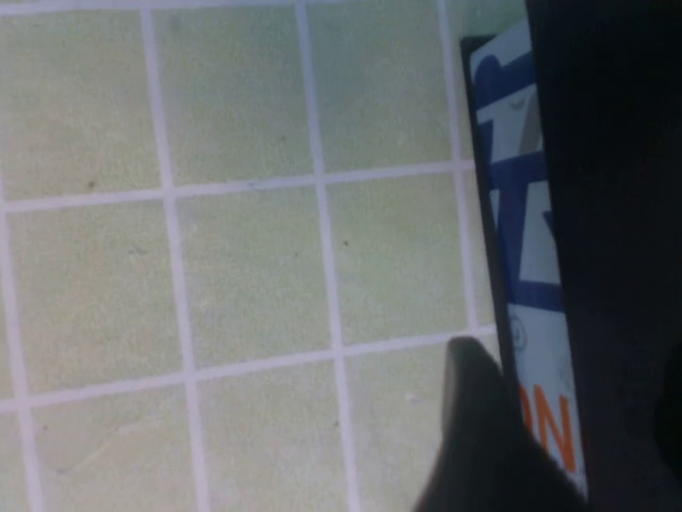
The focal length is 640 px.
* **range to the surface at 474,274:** 7 in
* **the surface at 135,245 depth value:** 7 in
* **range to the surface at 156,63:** 7 in
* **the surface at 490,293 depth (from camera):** 7 in
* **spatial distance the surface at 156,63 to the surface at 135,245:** 2 in
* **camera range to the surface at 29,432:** 6 in
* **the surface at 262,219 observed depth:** 7 in
